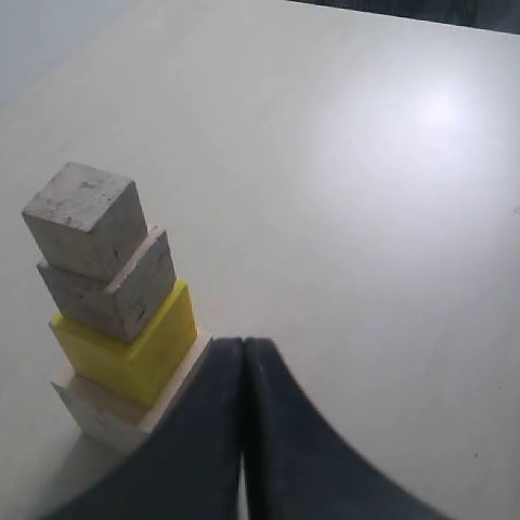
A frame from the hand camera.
Q1. Vertically in the image, from the yellow cube at (x=134, y=371) to the small greyish-beige cube at (x=87, y=224): up or down?
Options: down | up
A1. up

Q2. I'm curious, is the small greyish-beige cube at (x=87, y=224) narrower than 0.85 inches?
Options: Yes | No
A2. No

